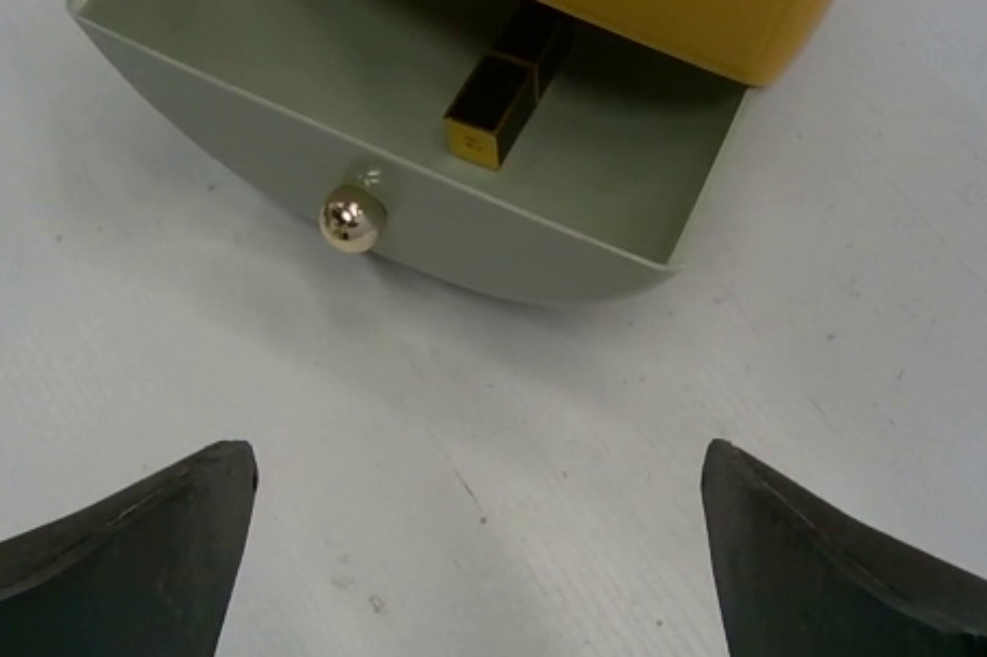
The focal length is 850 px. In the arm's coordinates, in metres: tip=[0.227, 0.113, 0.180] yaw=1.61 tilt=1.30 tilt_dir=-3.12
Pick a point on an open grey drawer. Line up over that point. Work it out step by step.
Open grey drawer: at (253, 35)
Spot straight below the gripper: (474, 602)
Error right in the image ≈ -0.091 m
Error up in the image ≈ 0.207 m
Image right, in the arm's axes = (cos(yaw), sin(yaw)) = (cos(1.61), sin(1.61)) = (-0.039, 0.999)
Image up, in the arm's axes = (-sin(yaw), cos(yaw)) = (-0.999, -0.039)
Move = error right × image right + error up × image up = -0.091 × (-0.039, 0.999) + 0.207 × (-0.999, -0.039) = (-0.203, -0.099) m
Target = tip + move = (0.227, 0.113) + (-0.203, -0.099) = (0.024, 0.014) m
Length of the move = √((-0.203)² + (-0.099)²) = 0.226 m
Lined up already (within 0.02 m)? 0.226 ≥ 0.02, so no
